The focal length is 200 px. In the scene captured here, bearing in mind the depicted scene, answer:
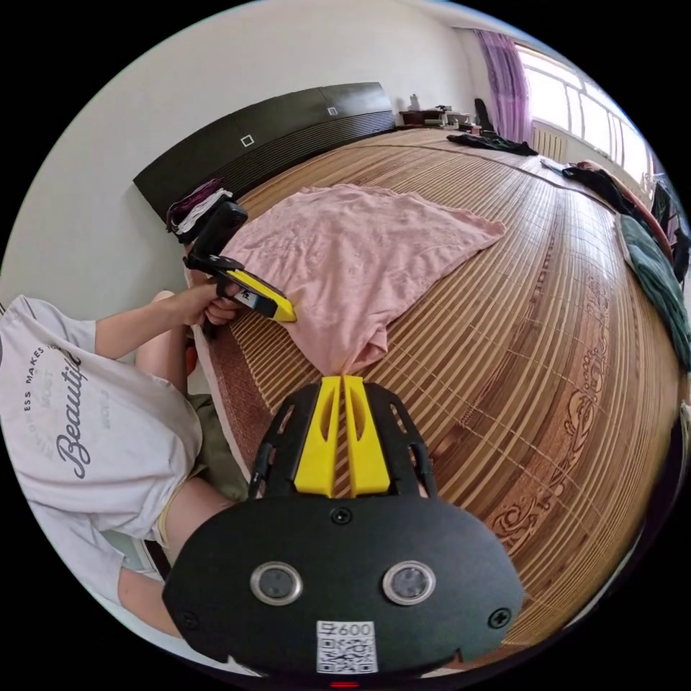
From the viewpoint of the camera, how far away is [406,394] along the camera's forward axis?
201 millimetres

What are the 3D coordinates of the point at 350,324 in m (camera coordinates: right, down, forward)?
(0.005, -0.036, 0.240)

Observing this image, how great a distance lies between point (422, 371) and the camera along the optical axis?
207 millimetres

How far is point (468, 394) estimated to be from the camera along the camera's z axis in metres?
0.181

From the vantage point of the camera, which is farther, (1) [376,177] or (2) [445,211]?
(1) [376,177]

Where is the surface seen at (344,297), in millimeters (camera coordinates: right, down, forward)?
(-2, -78, 269)

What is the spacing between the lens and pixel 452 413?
0.179 metres

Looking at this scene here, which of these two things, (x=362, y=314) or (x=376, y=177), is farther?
(x=376, y=177)

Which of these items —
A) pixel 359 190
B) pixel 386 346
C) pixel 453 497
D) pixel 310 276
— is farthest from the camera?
pixel 359 190

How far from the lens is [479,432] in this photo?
0.155 m

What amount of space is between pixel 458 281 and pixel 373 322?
0.142 meters

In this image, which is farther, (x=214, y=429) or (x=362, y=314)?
(x=214, y=429)

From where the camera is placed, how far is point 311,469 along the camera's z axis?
0.064 metres

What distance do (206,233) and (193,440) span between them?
1.598ft

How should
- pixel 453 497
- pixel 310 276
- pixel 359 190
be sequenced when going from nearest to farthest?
1. pixel 453 497
2. pixel 310 276
3. pixel 359 190

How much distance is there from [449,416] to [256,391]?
238 mm

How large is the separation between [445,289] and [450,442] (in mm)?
189

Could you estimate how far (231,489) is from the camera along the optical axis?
0.427 m

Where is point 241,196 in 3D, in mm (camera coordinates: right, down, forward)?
(-682, -1035, 988)

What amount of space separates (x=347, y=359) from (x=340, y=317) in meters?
0.063

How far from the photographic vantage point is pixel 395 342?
9.11 inches

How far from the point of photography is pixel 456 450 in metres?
0.157

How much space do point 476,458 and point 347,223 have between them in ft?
1.457
